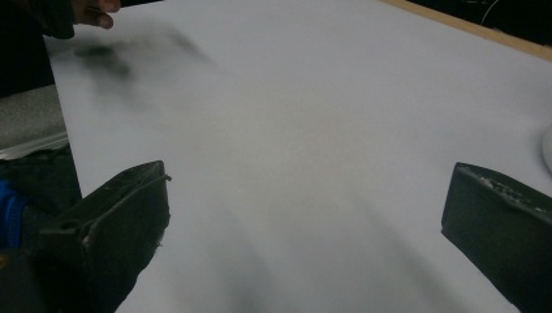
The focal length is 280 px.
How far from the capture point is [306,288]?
161 millimetres

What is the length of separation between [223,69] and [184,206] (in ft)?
0.623

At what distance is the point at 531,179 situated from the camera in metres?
0.215

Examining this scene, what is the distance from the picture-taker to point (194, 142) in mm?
246

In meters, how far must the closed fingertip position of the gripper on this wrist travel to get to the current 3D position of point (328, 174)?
0.113

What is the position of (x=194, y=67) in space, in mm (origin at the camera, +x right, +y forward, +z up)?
(-96, 335, 105)

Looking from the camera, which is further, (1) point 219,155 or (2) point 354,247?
(1) point 219,155

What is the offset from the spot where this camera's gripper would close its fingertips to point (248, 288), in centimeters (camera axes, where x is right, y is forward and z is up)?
(-2.5, 4.9, -6.9)

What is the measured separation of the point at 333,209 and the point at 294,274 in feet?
0.177

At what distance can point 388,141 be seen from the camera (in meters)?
0.245

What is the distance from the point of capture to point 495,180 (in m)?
0.074

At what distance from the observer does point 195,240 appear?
18.2cm

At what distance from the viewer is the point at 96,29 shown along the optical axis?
16.16 inches

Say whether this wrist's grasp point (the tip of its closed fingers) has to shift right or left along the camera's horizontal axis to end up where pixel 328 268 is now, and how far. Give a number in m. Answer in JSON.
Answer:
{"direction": "right", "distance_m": 0.023}

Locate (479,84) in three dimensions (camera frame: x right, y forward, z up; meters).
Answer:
(0.224, 0.308, 0.079)

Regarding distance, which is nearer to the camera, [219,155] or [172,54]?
[219,155]

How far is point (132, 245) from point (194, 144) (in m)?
0.183

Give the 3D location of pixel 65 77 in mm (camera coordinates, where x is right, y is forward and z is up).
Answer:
(-239, 320, 90)

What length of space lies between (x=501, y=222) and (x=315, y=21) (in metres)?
0.424

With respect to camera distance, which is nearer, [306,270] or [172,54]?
[306,270]

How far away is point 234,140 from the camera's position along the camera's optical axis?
0.814 feet

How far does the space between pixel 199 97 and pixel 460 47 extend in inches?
13.36

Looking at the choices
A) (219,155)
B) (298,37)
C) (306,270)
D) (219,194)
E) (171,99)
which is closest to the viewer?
(306,270)

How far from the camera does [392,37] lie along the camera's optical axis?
39.1 cm

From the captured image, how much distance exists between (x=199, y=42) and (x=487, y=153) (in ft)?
1.149

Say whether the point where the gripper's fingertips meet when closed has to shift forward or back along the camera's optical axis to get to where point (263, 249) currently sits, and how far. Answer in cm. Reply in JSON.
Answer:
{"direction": "forward", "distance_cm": 6.5}

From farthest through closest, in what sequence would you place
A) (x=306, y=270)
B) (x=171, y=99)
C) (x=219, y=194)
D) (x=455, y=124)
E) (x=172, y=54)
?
(x=172, y=54) > (x=171, y=99) > (x=455, y=124) > (x=219, y=194) > (x=306, y=270)
